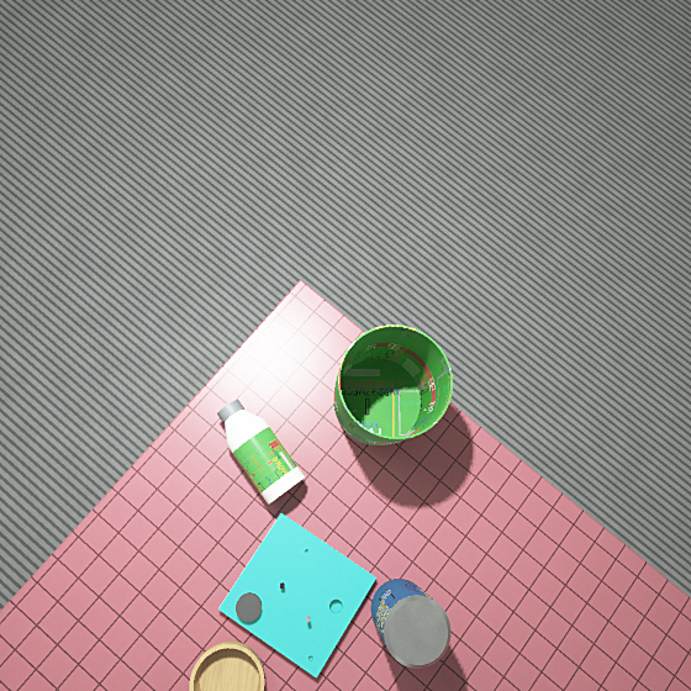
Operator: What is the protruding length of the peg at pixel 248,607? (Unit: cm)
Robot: 0.9
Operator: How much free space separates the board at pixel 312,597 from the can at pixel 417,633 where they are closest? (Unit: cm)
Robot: 0.9
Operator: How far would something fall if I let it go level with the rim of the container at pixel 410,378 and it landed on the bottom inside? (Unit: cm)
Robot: 14.7
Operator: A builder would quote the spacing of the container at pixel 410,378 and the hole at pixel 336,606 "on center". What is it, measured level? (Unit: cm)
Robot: 24.1
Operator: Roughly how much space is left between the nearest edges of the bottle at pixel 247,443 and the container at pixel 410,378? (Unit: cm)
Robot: 7.0
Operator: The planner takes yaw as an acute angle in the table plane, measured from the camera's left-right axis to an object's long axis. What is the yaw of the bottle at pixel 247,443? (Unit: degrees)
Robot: 53
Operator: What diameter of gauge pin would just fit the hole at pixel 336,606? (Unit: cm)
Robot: 1.5
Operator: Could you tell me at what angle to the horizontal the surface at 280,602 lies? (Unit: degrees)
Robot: 0
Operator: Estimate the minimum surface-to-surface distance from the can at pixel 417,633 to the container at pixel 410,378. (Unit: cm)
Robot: 15.1
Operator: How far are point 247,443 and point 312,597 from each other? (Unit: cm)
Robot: 19.0
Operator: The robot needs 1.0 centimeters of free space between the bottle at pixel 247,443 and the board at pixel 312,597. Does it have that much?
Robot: Yes.
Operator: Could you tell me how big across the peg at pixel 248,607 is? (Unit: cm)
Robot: 2.9
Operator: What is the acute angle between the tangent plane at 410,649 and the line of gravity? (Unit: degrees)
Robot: 90
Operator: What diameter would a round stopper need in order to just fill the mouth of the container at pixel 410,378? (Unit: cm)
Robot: 11.2
